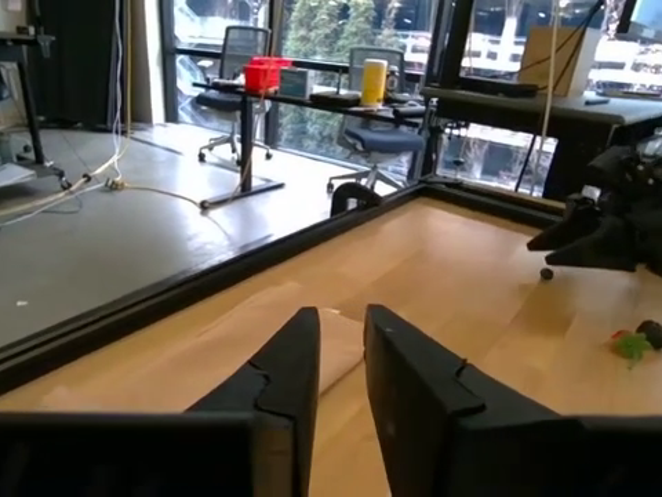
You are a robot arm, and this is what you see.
### Estimate the camera's range to the spot at pixel 185,33. Measure in feet.
14.1 ft

### Estimate, in the real 3D scene, the distance from the spot at pixel 152,200 to the spot at pixel 185,33. Measure in feet.
7.5 ft

### The spot at pixel 99,160 or the spot at pixel 342,332: which one is farther away from the camera?
The spot at pixel 99,160

